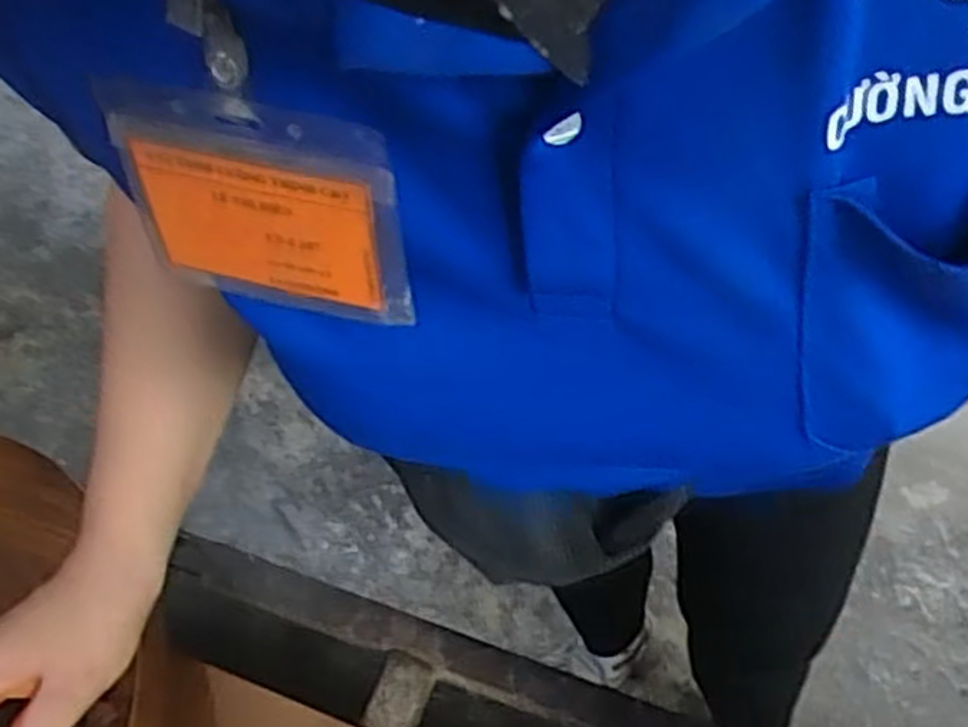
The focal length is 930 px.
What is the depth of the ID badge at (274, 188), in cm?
30.6
